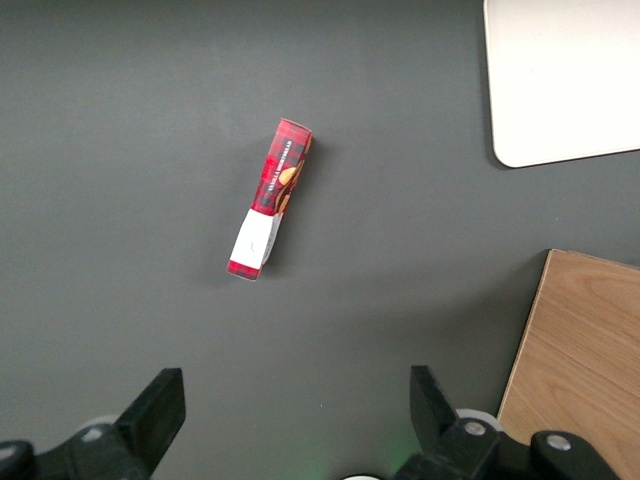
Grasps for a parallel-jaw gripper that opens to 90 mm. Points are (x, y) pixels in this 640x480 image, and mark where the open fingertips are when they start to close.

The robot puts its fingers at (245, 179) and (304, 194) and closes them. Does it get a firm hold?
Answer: Yes

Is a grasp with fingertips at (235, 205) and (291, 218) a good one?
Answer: Yes

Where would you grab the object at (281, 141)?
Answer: [[249, 193], [286, 208]]

